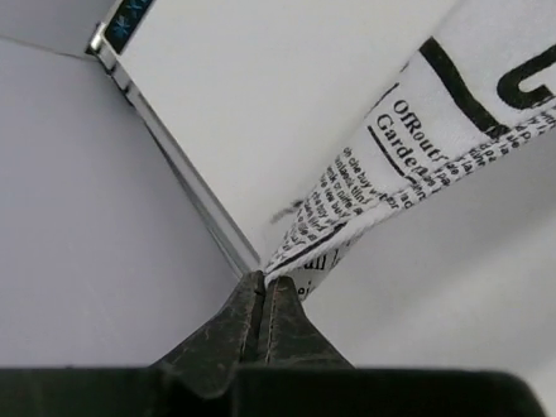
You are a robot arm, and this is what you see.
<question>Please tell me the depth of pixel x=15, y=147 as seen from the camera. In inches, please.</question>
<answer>It's about 14.2 in away.</answer>
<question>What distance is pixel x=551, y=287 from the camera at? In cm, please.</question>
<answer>Pixel x=551, y=287 sits about 27.2 cm away.</answer>
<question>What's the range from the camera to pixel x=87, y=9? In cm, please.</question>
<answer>46.5 cm, roughly.</answer>
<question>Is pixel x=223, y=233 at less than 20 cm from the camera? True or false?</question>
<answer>False.</answer>
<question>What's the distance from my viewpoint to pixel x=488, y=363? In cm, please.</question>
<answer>Its depth is about 29.0 cm.</answer>
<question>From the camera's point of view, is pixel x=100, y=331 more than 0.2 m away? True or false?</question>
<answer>True.</answer>
